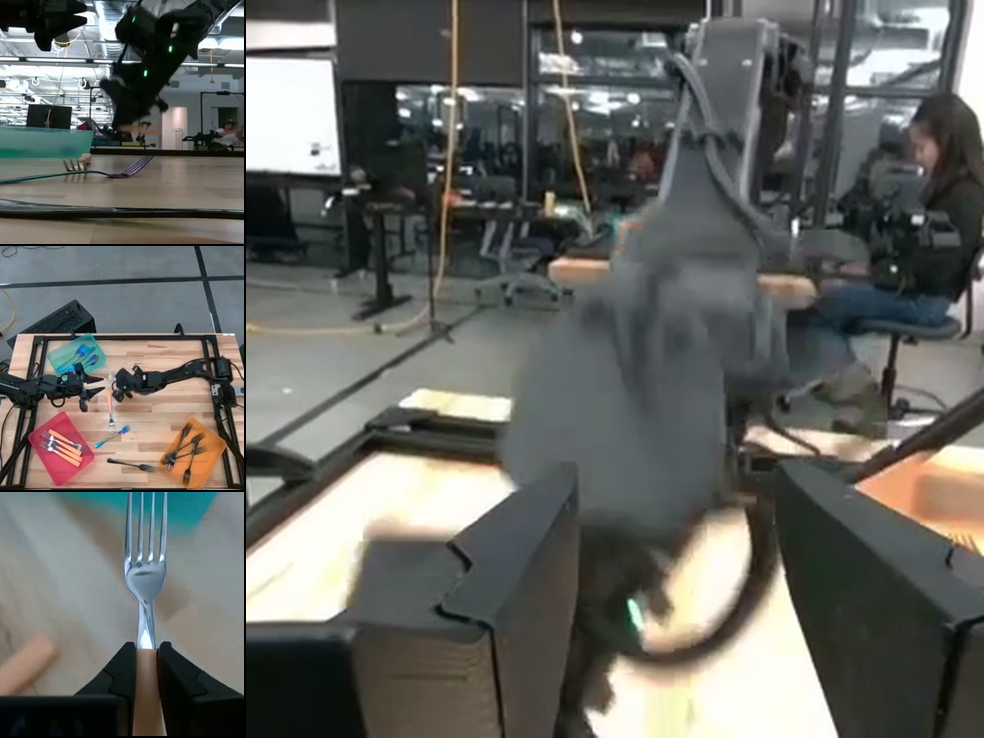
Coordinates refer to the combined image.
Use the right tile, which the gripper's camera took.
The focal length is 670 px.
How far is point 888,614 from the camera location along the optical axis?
0.069 meters

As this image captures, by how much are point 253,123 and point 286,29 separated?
2.180 feet

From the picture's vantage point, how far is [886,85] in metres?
4.073

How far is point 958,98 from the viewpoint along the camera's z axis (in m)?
2.260

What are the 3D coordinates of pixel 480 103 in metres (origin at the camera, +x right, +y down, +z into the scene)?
(-0.890, -1.758, 4.400)

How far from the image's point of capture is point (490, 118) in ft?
14.533

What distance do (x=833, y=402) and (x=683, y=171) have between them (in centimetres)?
258.8

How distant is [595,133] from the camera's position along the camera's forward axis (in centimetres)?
449.1

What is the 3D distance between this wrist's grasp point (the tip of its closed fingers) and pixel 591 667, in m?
0.147

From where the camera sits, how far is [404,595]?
0.207 feet

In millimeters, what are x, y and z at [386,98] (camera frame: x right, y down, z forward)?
(-1509, -1778, 4374)

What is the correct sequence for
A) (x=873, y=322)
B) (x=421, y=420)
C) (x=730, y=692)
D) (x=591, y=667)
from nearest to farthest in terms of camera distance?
(x=591, y=667)
(x=730, y=692)
(x=421, y=420)
(x=873, y=322)

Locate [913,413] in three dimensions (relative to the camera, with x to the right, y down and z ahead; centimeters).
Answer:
(122.1, 18.1, 270.6)

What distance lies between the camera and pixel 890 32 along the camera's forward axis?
3.978m

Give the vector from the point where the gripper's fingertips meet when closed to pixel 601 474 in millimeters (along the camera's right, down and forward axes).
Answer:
(-14, 7, 64)

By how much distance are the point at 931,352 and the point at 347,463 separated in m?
3.865

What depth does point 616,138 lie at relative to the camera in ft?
14.704

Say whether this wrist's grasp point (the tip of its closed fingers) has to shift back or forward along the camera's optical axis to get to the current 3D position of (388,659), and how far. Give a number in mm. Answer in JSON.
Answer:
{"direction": "back", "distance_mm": 71}

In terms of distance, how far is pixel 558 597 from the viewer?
0.280 ft

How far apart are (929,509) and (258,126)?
5.050 meters

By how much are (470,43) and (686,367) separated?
4.823m

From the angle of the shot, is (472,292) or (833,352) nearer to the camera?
(833,352)

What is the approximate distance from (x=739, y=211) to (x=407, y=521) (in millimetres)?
424

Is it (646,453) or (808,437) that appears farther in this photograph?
(808,437)

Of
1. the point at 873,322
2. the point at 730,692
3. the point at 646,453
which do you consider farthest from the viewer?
the point at 873,322

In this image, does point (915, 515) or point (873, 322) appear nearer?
point (915, 515)

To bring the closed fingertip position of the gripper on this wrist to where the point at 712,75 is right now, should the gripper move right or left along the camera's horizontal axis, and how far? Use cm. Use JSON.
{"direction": "right", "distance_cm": 3.9}
